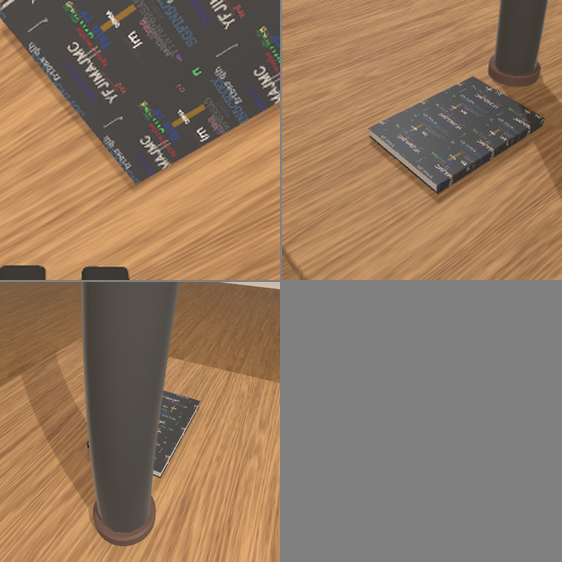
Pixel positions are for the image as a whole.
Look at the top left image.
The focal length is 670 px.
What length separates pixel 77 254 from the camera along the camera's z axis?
50.0 centimetres

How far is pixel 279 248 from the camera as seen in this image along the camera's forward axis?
51.6 cm

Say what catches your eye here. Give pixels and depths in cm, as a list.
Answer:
- book (219, 21): 40.2 cm

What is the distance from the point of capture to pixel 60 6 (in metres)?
0.39

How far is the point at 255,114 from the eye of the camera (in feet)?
1.43

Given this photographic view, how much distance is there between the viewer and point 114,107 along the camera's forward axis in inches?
16.61
